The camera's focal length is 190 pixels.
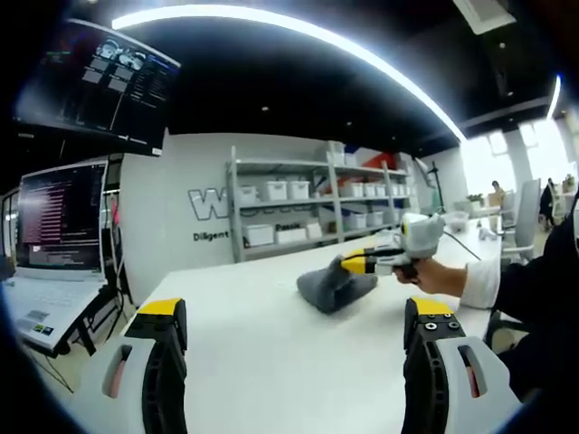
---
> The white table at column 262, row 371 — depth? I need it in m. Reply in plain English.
The white table at column 262, row 371 sits 0.20m from the camera.
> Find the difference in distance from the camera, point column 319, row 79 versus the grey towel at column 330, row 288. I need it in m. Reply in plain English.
The depth of point column 319, row 79 minus the depth of the grey towel at column 330, row 288 comes out to 1.81m.
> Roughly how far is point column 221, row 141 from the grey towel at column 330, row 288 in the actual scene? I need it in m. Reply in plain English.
The straight-line distance between point column 221, row 141 and the grey towel at column 330, row 288 is 3.14m.
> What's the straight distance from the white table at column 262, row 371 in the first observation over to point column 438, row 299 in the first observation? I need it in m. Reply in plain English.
The real-world distance between the white table at column 262, row 371 in the first observation and point column 438, row 299 in the first observation is approximately 0.38m.
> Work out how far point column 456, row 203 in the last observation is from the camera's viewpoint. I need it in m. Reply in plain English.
The range from the camera to point column 456, row 203 in the last observation is 2.26m.
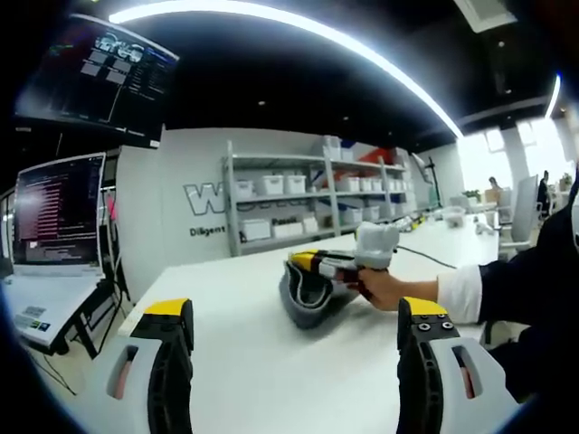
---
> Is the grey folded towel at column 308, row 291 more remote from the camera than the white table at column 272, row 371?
Yes.
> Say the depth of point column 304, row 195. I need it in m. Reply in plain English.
Along the camera's viewing axis, point column 304, row 195 is 2.66m out.
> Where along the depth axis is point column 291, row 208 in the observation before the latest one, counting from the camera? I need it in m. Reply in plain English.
As far as I can tell, point column 291, row 208 in the observation before the latest one is 3.28m from the camera.
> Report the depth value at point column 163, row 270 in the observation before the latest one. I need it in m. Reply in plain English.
Along the camera's viewing axis, point column 163, row 270 in the observation before the latest one is 2.18m out.
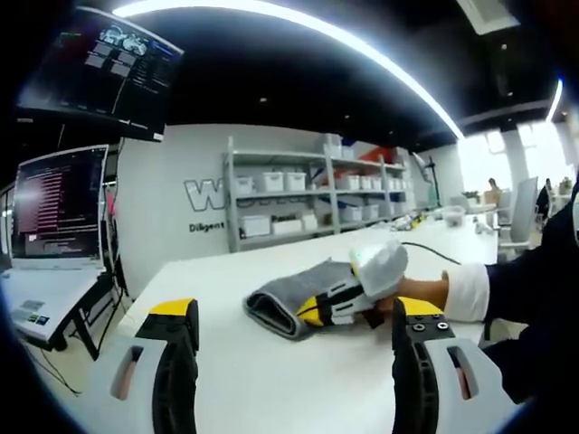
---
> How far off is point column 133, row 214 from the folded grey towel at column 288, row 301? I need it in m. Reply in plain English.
As the crow flies, the folded grey towel at column 288, row 301 to point column 133, row 214 is 2.74m.
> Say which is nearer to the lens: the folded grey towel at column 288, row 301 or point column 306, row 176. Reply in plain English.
Between the folded grey towel at column 288, row 301 and point column 306, row 176, the lens is nearest to the folded grey towel at column 288, row 301.
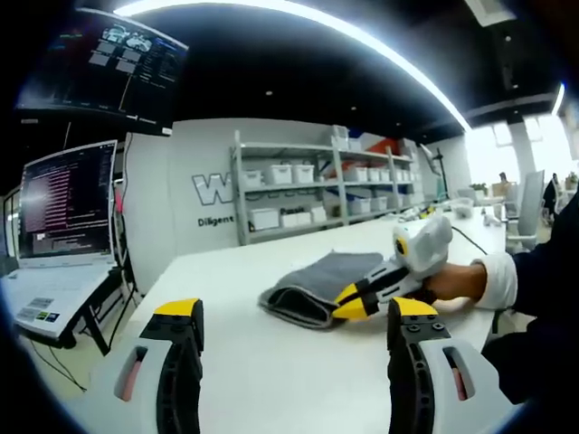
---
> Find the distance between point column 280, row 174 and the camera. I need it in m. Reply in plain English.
The range from the camera to point column 280, row 174 is 2.41m.
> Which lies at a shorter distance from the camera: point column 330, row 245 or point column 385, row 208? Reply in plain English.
Of point column 330, row 245 and point column 385, row 208, the one in front from the camera's view is point column 330, row 245.
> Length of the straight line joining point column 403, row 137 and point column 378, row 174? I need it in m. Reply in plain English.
The direct distance between point column 403, row 137 and point column 378, row 174 works out to 2.56m.
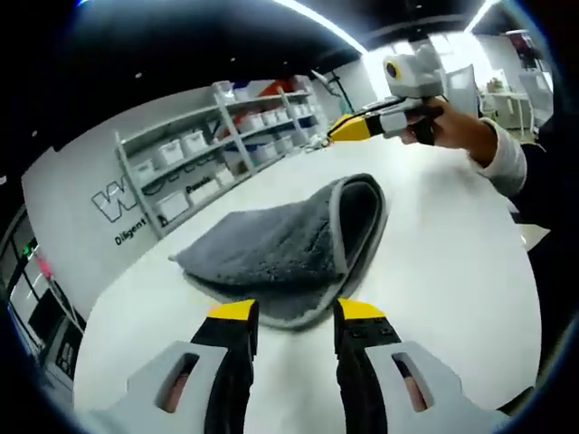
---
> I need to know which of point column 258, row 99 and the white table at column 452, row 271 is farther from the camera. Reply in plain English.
Between the white table at column 452, row 271 and point column 258, row 99, the one that lies farther from the camera is point column 258, row 99.
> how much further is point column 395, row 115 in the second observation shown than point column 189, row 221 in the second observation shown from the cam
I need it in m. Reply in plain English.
Relative to point column 189, row 221 in the second observation shown, point column 395, row 115 in the second observation shown is further back by 0.76m.
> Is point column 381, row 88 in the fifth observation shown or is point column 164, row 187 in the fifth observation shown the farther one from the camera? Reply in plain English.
Between point column 381, row 88 in the fifth observation shown and point column 164, row 187 in the fifth observation shown, the one lying at greater depth is point column 381, row 88 in the fifth observation shown.
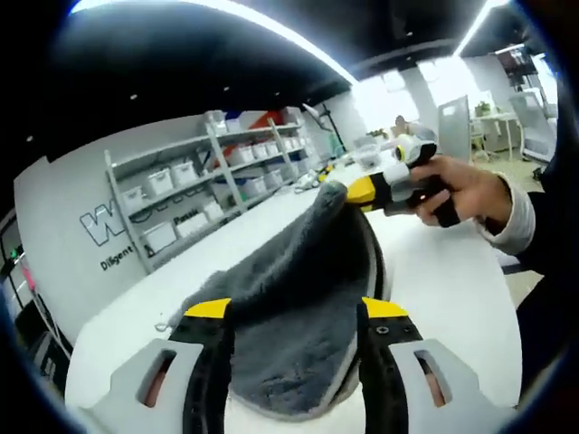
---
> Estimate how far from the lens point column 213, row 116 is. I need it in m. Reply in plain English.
The distance between the camera and point column 213, row 116 comes out to 2.52m.
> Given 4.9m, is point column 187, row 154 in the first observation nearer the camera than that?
Yes.
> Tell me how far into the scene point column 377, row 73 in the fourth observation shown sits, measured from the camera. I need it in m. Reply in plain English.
Looking through the camera, point column 377, row 73 in the fourth observation shown is about 2.15m away.
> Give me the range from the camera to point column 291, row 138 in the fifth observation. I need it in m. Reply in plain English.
Measured from the camera, point column 291, row 138 in the fifth observation is 3.58m away.
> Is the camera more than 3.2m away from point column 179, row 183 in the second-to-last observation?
No.
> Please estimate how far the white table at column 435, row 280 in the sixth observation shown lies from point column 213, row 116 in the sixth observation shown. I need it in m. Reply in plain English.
Taking depth into account, the white table at column 435, row 280 in the sixth observation shown and point column 213, row 116 in the sixth observation shown are 3.19m apart.
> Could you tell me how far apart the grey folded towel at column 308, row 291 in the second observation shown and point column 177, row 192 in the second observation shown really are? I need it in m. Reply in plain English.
The grey folded towel at column 308, row 291 in the second observation shown and point column 177, row 192 in the second observation shown sit about 2.75m from each other.
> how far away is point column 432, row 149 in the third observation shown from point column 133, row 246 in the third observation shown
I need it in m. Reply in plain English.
The actual distance between point column 133, row 246 in the third observation shown and point column 432, row 149 in the third observation shown is close to 8.35m.
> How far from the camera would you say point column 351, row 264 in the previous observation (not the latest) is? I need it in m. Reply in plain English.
As far as I can tell, point column 351, row 264 in the previous observation (not the latest) is 0.16m from the camera.
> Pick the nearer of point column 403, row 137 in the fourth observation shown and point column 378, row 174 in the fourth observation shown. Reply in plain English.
Of point column 378, row 174 in the fourth observation shown and point column 403, row 137 in the fourth observation shown, the one nearer the lens is point column 378, row 174 in the fourth observation shown.
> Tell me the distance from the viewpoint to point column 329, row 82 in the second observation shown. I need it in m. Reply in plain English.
The camera is separated from point column 329, row 82 in the second observation shown by 2.31m.
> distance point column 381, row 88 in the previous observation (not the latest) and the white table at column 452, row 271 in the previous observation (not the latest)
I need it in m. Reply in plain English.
The real-world distance between point column 381, row 88 in the previous observation (not the latest) and the white table at column 452, row 271 in the previous observation (not the latest) is approximately 6.13m.
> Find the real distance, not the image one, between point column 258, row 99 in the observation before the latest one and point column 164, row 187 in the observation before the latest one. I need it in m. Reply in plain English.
The actual distance between point column 258, row 99 in the observation before the latest one and point column 164, row 187 in the observation before the latest one is close to 2.15m.
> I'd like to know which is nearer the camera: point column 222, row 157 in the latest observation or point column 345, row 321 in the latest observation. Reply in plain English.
Of point column 345, row 321 in the latest observation and point column 222, row 157 in the latest observation, the one nearer the lens is point column 345, row 321 in the latest observation.
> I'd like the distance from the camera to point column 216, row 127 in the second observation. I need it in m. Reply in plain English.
Point column 216, row 127 in the second observation appears at a camera distance of 2.84m.
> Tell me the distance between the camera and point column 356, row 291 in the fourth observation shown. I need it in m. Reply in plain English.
From the lens, point column 356, row 291 in the fourth observation shown is about 0.25m away.
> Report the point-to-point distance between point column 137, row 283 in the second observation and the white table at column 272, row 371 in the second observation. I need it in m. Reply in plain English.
A straight line from point column 137, row 283 in the second observation to the white table at column 272, row 371 in the second observation would be 2.86m long.
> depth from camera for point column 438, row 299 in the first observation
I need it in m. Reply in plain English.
Point column 438, row 299 in the first observation is at a depth of 0.30m.
